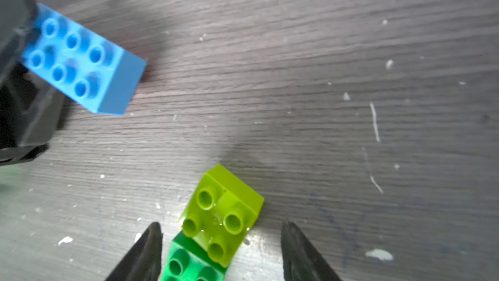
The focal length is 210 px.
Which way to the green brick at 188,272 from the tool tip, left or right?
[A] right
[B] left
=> [B]
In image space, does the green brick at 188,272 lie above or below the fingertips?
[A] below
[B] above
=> [A]
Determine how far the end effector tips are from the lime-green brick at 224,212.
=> 8mm.
